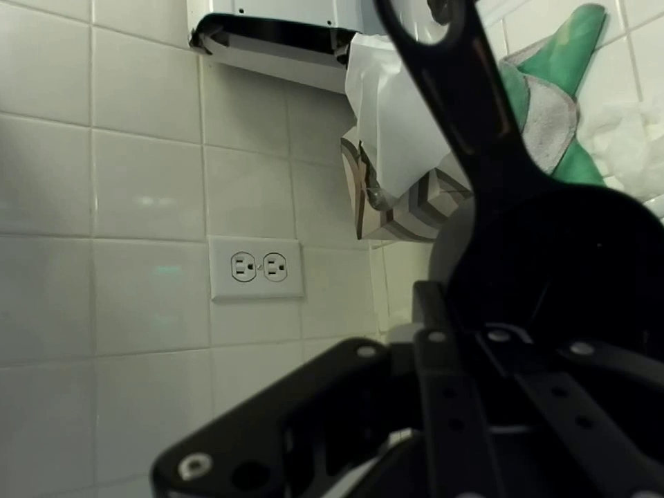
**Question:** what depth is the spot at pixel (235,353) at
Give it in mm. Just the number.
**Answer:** 573

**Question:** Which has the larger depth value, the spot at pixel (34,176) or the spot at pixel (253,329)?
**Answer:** spot at pixel (253,329)

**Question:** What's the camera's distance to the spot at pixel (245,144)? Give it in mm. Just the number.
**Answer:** 628

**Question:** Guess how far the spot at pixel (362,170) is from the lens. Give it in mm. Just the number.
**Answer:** 493

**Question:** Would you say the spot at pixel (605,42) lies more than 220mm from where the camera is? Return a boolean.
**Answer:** true

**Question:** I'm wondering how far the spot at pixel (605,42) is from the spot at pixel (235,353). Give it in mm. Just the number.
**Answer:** 475

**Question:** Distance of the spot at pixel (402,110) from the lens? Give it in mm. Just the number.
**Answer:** 378

